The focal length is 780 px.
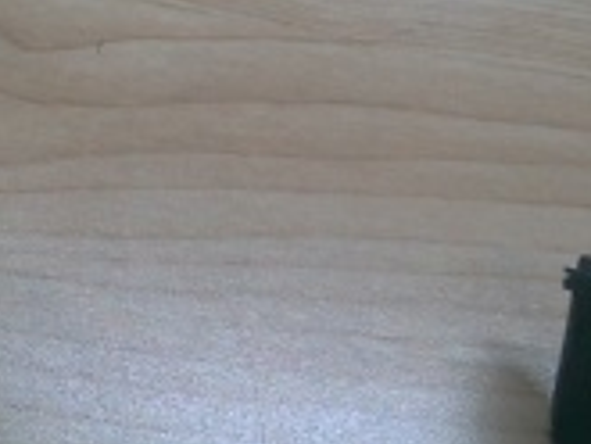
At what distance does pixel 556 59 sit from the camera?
142mm

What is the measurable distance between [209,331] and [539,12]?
0.09 m

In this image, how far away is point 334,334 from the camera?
0.361 ft

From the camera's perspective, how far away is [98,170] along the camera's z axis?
11.9 cm

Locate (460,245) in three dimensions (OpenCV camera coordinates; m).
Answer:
(0.024, 0.004, 0.120)

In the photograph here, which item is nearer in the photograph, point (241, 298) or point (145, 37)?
point (241, 298)

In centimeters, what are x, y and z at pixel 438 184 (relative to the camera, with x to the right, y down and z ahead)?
(2.1, -0.6, 12.5)

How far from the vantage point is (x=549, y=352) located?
11.3cm

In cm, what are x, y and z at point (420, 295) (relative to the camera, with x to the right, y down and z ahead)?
(1.7, 1.1, 11.5)

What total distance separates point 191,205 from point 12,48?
0.04 metres

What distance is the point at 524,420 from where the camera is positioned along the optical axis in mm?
108

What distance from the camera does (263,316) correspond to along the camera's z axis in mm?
110

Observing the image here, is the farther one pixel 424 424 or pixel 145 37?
pixel 145 37

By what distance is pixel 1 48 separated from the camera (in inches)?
5.06

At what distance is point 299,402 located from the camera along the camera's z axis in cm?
10.4

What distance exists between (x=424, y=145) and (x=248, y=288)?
1.51 inches

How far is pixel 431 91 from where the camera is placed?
0.14 metres

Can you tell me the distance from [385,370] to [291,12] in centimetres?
6.7

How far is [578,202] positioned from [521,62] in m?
0.03

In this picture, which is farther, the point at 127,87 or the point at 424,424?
the point at 127,87
